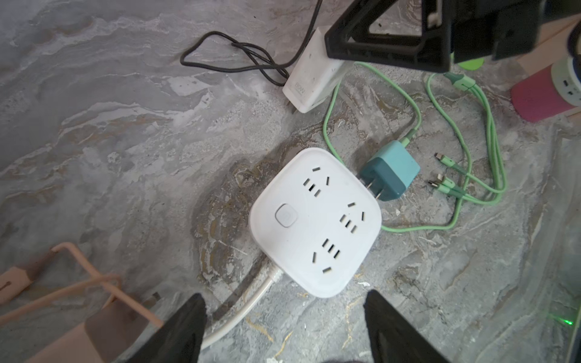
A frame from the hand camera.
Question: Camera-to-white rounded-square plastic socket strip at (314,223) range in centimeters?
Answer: 16.6 centimetres

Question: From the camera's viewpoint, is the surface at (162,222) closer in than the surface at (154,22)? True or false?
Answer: true

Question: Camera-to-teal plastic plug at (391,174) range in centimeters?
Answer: 19.6 centimetres

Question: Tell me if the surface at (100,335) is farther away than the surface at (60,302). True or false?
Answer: false

